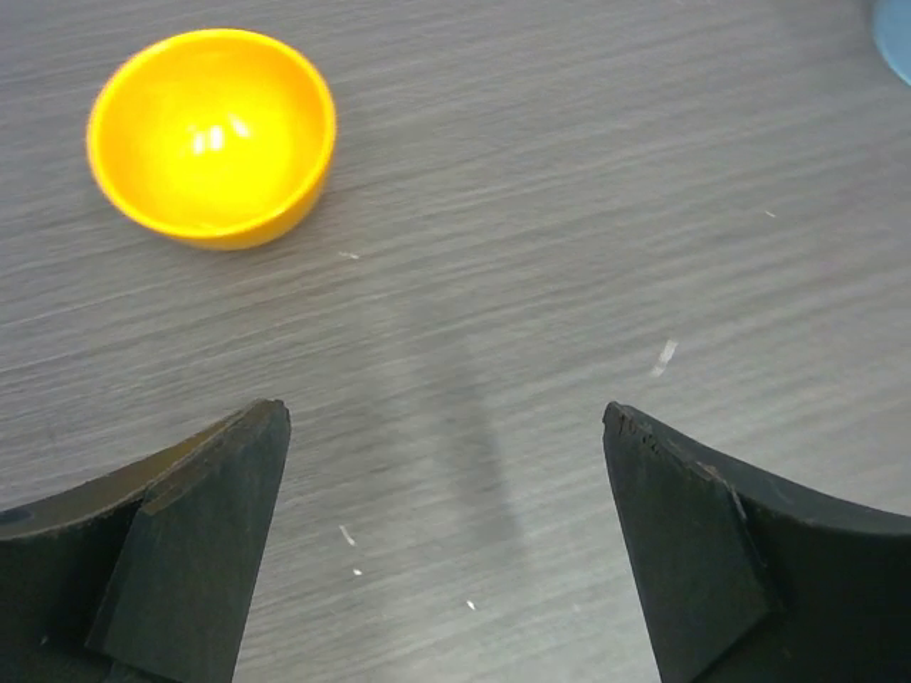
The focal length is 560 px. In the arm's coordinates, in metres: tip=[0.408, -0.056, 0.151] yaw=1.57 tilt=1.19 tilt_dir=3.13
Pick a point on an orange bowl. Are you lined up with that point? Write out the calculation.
Orange bowl: at (209, 135)
Going straight down, the gripper lands at: (442, 464)
Offset right in the image: about -0.124 m
Offset up in the image: about 0.171 m
Image right, in the arm's axes = (cos(yaw), sin(yaw)) = (cos(1.57), sin(1.57)) = (0.001, 1.000)
Image up, in the arm's axes = (-sin(yaw), cos(yaw)) = (-1.000, 0.001)
Move = offset right * image right + offset up * image up = -0.124 * (0.001, 1.000) + 0.171 * (-1.000, 0.001) = (-0.171, -0.124) m
Goal = tip + move = (0.408, -0.056) + (-0.171, -0.124) = (0.237, -0.180) m
Distance to move = sqrt((-0.171)^2 + (-0.124)^2) = 0.211 m
Lined up (within 0.02 m)? 0.211 >= 0.02, so no
